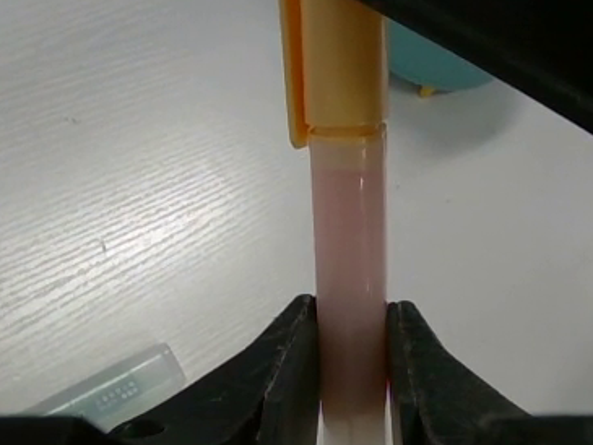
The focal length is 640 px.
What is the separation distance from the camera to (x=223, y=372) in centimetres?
9.8

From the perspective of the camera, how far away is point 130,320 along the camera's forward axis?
29.9 centimetres

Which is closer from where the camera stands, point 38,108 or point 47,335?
point 47,335

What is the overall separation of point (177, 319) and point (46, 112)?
0.391 feet

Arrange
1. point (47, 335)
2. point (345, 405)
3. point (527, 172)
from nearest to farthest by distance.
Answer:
1. point (345, 405)
2. point (47, 335)
3. point (527, 172)

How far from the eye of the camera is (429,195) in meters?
0.380

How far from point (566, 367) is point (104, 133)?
29.0 cm

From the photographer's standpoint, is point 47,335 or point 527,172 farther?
point 527,172

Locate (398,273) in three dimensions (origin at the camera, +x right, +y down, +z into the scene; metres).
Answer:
(0.058, 0.029, 0.352)

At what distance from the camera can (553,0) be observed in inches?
3.43

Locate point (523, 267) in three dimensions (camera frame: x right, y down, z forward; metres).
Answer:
(0.142, 0.028, 0.382)

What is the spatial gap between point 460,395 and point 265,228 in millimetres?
257

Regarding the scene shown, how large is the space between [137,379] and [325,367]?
20.1 cm

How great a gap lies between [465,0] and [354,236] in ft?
0.157

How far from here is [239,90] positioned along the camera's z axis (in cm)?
36.5

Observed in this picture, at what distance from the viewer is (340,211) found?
121mm

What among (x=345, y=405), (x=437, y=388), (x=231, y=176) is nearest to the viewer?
(x=437, y=388)

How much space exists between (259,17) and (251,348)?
316mm

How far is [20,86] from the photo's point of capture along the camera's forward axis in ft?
1.072

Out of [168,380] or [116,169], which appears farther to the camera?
[116,169]

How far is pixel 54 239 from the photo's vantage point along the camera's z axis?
0.996ft

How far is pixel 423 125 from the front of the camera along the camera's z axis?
398 millimetres

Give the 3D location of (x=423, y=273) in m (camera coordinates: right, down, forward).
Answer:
(0.073, 0.029, 0.357)
